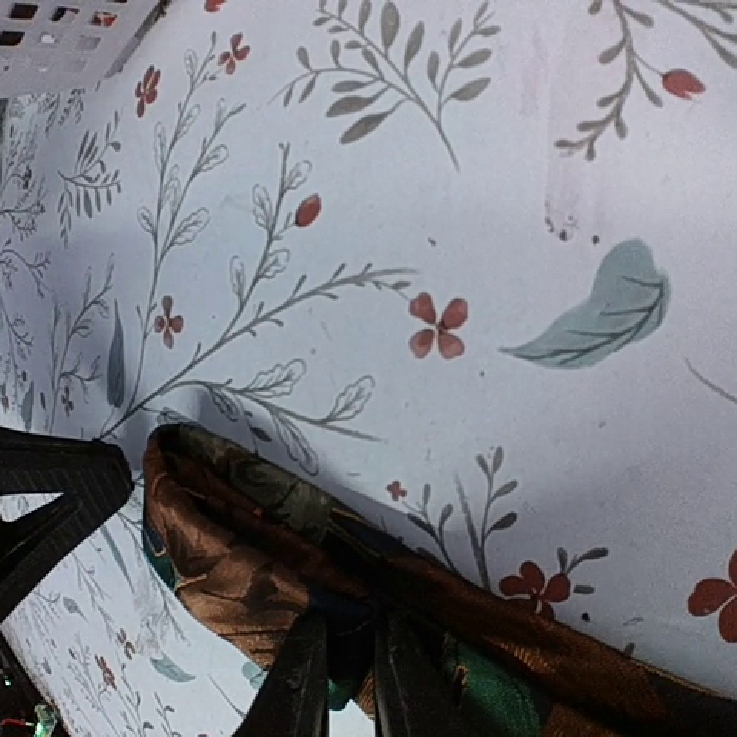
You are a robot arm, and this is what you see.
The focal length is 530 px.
### Does aligning the hand with the fabric seen at (255, 548) involve moving right?
A. Yes B. No
B.

### Tell me the along-axis distance from the gripper's tips to the fabric seen at (255, 548). Roughly is fine.
11 millimeters.

### As the gripper's camera sees it, which way, up or down, to aim at the fabric seen at (255, 548)?
A. up B. down
A.

